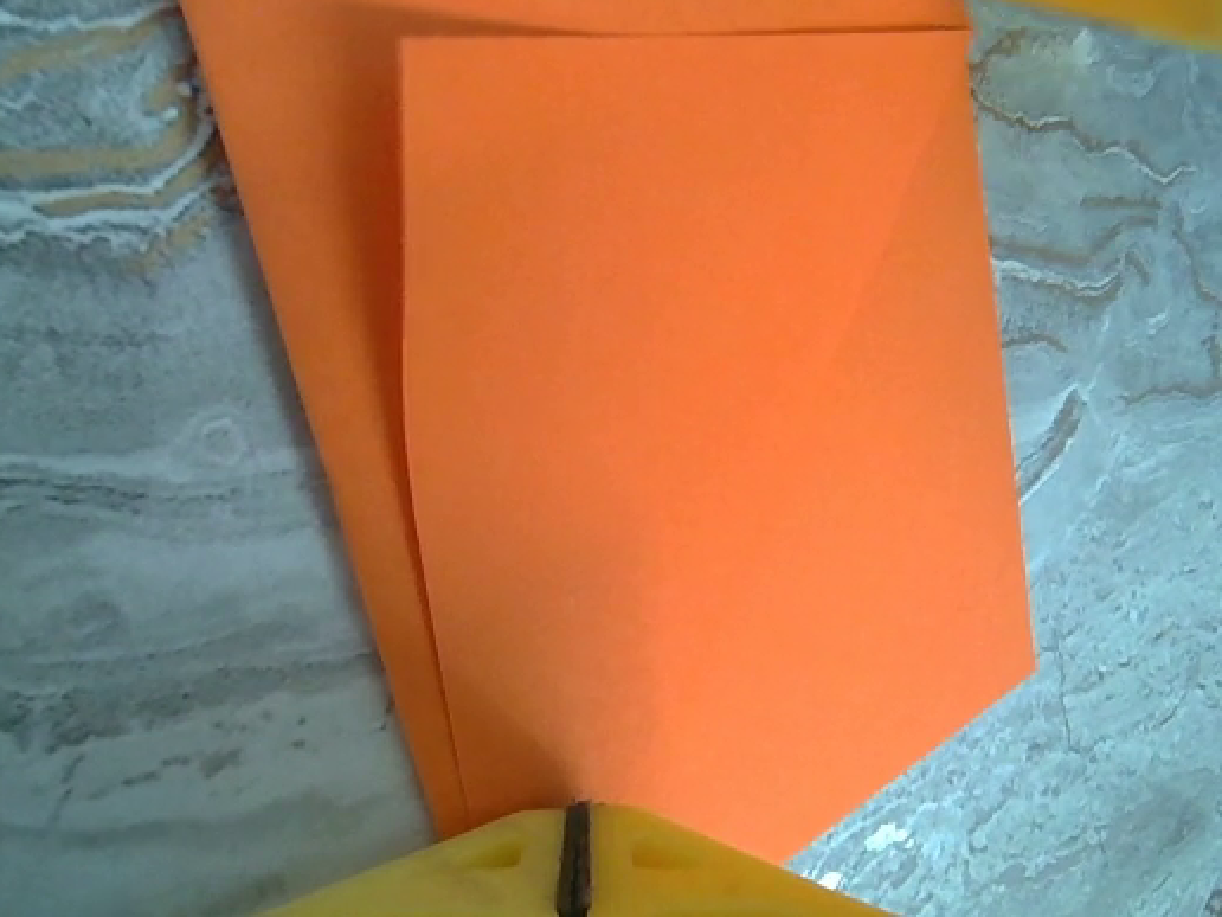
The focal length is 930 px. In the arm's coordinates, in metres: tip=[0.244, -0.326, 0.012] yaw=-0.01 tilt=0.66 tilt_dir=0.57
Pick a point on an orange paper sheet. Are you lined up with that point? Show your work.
Orange paper sheet: pixel (297, 24)
Spot straight below the gripper: (560, 852)
Offset right in the picture: about -0.026 m
Offset up in the picture: about 0.074 m
Picture right, in the arm's axes = (cos(yaw), sin(yaw)) = (cos(-0.01), sin(-0.01)) = (1.000, -0.010)
Picture up, in the arm's axes = (-sin(yaw), cos(yaw)) = (0.010, 1.000)
Move = offset right * picture right + offset up * picture up = -0.026 * (1.000, -0.010) + 0.074 * (0.010, 1.000) = (-0.025, 0.074) m
New position = tip + move = (0.244, -0.326) + (-0.025, 0.074) = (0.219, -0.252) m
Length of the move = sqrt((-0.025)^2 + 0.074^2) = 0.078 m
Lined up (within 0.02 m)? 0.078 >= 0.02, so no
